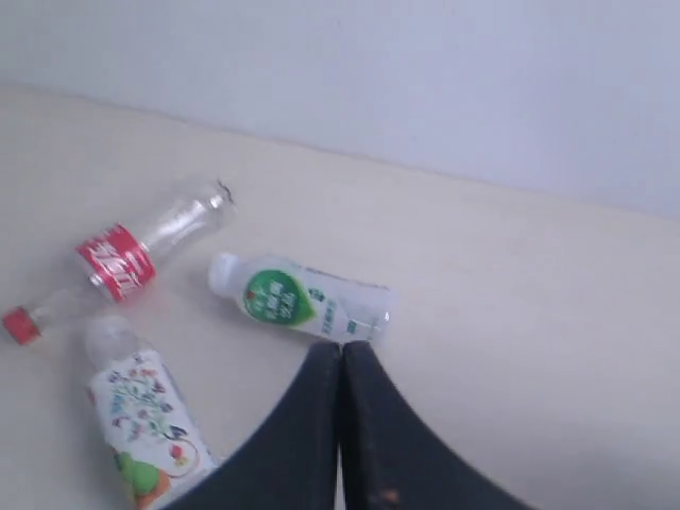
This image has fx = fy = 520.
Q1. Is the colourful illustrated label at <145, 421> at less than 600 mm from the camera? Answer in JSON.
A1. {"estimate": true}

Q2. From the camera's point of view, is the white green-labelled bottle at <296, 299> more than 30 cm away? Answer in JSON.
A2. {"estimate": true}

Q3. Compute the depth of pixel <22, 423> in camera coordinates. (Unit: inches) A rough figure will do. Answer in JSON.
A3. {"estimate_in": 18}

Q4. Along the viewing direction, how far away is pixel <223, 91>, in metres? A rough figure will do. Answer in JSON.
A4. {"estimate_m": 0.66}

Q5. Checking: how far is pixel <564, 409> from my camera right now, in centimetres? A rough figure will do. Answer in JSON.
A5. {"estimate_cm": 46}

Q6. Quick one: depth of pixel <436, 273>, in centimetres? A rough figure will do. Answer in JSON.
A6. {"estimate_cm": 56}

